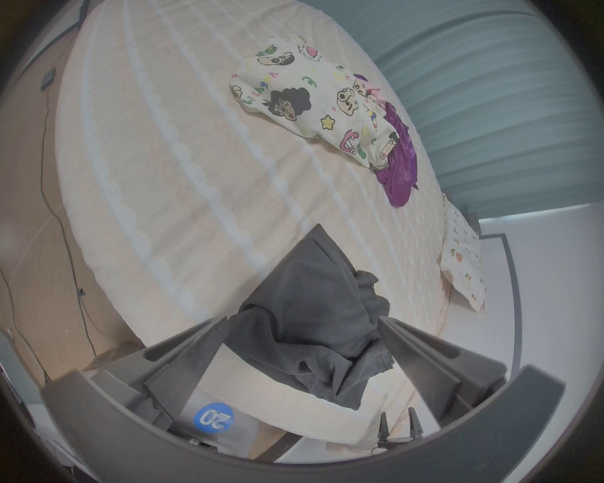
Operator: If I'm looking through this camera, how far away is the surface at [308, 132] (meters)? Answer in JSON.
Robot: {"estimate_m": 0.206}
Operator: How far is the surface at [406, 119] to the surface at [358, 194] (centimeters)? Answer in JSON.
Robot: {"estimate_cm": 88.6}
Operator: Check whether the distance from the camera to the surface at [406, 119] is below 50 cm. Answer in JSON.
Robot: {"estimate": false}
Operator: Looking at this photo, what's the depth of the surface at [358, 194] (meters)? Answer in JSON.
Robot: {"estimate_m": 0.279}
